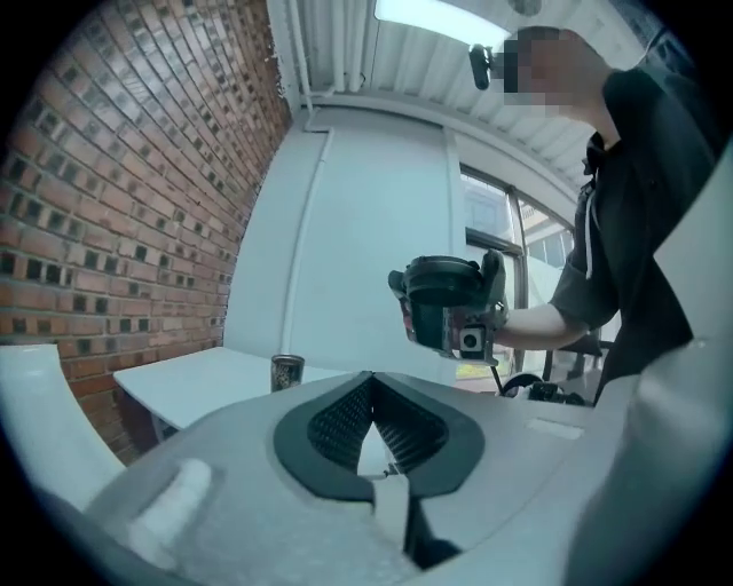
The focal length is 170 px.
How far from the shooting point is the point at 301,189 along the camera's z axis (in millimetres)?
968

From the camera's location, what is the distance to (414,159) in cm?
106.5

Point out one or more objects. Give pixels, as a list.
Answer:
- window (538, 246)

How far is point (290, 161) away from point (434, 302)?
1366 millimetres

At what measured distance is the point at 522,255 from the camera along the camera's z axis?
133.6 centimetres

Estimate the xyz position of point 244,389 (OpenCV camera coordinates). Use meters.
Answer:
(-0.399, 0.322, 0.445)

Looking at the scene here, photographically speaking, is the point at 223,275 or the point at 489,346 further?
the point at 223,275

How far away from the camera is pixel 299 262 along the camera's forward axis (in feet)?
2.990

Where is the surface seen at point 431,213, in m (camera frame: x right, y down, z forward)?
(0.407, -0.498, 1.018)

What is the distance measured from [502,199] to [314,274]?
203.2 cm

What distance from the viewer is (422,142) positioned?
3.602ft

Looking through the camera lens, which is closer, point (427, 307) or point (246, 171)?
point (427, 307)

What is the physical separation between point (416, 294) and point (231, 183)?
42.25 inches

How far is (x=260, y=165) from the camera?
860mm

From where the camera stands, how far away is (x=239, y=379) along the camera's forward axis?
0.500 metres

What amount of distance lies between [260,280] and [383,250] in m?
0.718

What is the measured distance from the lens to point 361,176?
1010 millimetres

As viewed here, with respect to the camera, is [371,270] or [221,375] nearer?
[221,375]
